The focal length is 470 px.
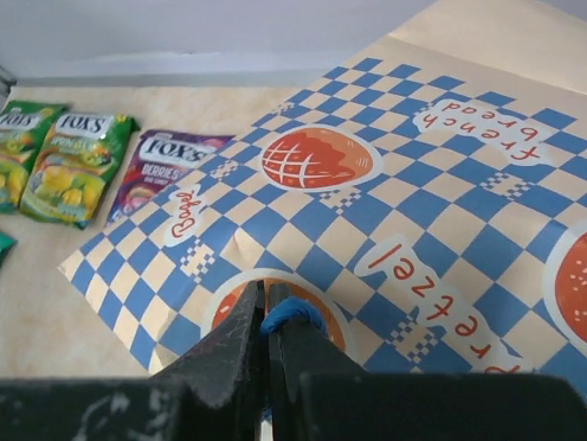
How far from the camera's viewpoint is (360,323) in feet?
0.48

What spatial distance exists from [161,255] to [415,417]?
153 millimetres

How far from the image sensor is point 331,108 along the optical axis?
22.5cm

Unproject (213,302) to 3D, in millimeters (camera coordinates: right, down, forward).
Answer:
(-27, 28, 156)

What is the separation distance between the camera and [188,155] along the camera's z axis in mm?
468

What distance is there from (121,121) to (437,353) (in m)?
0.49

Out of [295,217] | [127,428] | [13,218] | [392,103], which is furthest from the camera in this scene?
[13,218]

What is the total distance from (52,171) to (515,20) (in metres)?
0.51

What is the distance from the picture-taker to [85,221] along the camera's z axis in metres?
0.51

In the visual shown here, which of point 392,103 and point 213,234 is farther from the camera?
point 392,103

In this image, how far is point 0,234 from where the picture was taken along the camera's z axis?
0.57 metres

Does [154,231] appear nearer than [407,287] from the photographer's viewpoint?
No

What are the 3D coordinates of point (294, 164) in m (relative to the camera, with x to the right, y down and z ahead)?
(0.000, -0.023, 0.193)

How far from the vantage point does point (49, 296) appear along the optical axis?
1.693 feet

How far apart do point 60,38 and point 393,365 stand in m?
0.64

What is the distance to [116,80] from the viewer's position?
23.95 inches

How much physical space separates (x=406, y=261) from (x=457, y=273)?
16mm

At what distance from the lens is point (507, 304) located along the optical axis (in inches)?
5.72

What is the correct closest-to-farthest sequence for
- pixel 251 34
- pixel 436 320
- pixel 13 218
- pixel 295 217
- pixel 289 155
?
pixel 436 320
pixel 295 217
pixel 289 155
pixel 251 34
pixel 13 218

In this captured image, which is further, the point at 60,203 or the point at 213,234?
the point at 60,203

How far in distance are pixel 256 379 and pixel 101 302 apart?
125 millimetres

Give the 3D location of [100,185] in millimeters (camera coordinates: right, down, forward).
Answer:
(-220, -40, 520)

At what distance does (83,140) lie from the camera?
0.54m
